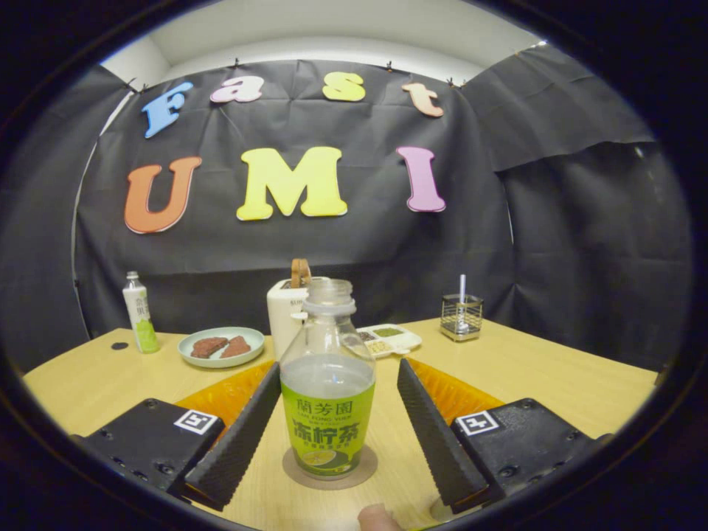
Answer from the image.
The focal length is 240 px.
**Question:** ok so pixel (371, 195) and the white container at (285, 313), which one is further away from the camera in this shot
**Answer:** Pixel (371, 195)

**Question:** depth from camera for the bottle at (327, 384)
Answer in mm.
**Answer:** 115 millimetres

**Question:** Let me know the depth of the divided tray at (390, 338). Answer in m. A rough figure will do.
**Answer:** 0.49 metres

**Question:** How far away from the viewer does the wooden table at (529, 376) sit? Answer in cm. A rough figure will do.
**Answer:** 25 centimetres

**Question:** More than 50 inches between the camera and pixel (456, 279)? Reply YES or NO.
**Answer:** NO

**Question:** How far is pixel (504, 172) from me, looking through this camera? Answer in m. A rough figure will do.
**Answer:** 0.84 metres

